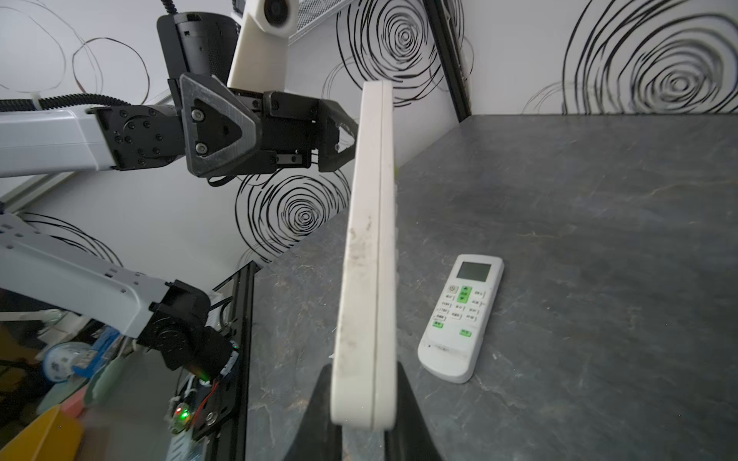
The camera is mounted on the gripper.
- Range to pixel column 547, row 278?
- about 281 mm
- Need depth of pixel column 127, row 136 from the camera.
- about 250 mm
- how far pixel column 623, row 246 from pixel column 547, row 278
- about 78 mm
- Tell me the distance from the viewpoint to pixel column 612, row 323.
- about 224 mm
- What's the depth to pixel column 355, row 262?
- about 71 mm
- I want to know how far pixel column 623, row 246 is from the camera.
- about 266 mm
